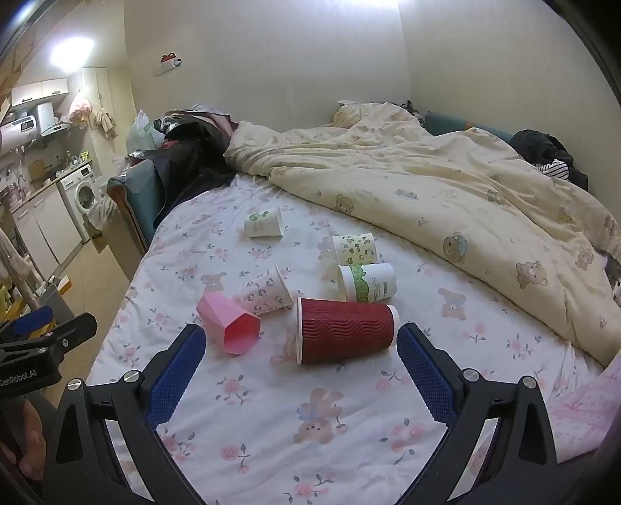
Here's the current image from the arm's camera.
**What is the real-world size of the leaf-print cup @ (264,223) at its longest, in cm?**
Around 8.8 centimeters, longest side.

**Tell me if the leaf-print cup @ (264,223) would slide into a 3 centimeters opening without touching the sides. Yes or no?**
No.

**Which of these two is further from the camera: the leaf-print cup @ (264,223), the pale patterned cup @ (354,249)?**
I think the leaf-print cup.

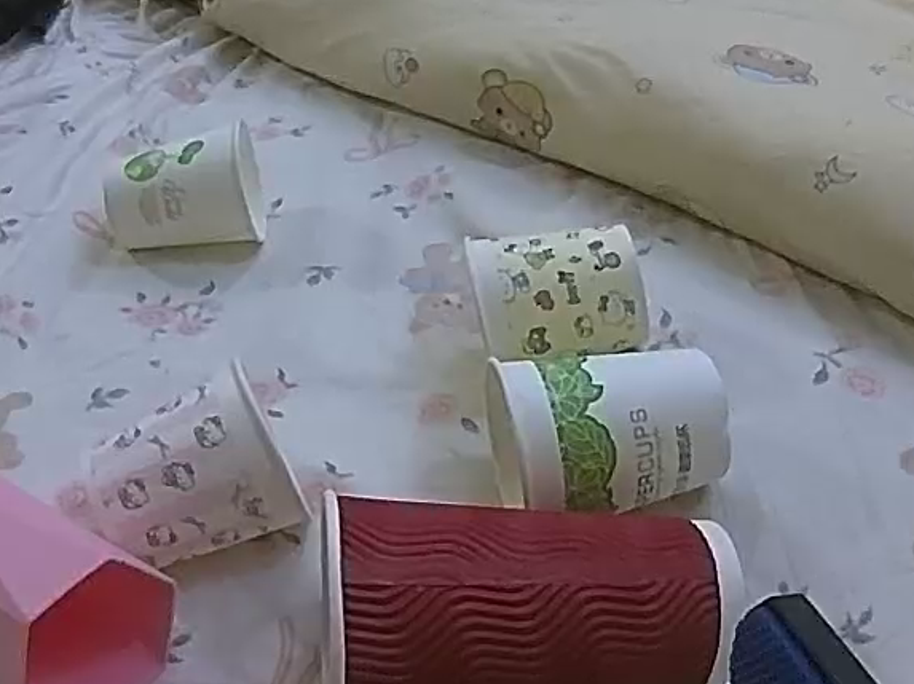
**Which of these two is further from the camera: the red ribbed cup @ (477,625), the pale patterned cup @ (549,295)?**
I think the pale patterned cup.

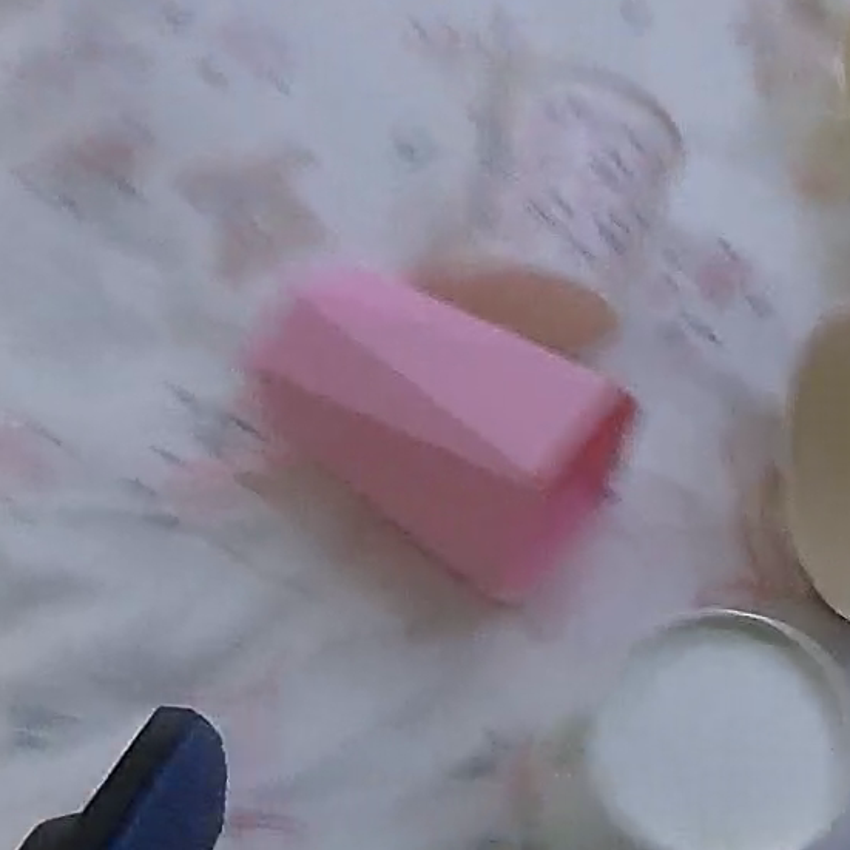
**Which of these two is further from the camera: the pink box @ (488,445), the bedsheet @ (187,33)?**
I think the bedsheet.

